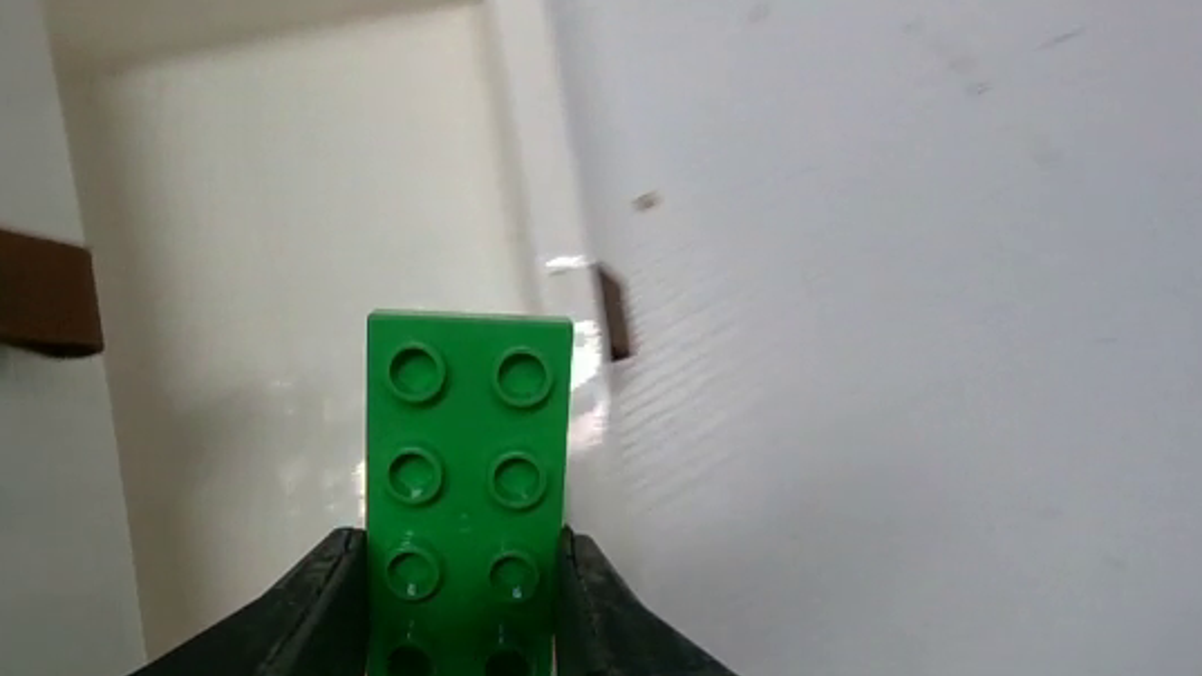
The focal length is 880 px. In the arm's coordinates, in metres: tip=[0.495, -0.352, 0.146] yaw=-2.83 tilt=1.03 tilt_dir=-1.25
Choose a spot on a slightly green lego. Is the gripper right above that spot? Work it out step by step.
Slightly green lego: at (464, 388)
Where the gripper would land: (464, 552)
Offset right in the image: about 0.002 m
Offset up in the image: about 0.025 m
Image right, in the arm's axes = (cos(yaw), sin(yaw)) = (cos(-2.83), sin(-2.83)) = (-0.952, -0.307)
Image up, in the arm's axes = (-sin(yaw), cos(yaw)) = (0.307, -0.952)
Move = offset right * image right + offset up * image up = 0.002 * (-0.952, -0.307) + 0.025 * (0.307, -0.952) = (0.006, -0.024) m
Goal = tip + move = (0.495, -0.352) + (0.006, -0.024) = (0.501, -0.376) m
Length of the move = sqrt(0.006^2 + (-0.024)^2) = 0.025 m
Lined up (within 0.02 m)? 0.025 >= 0.02, so no
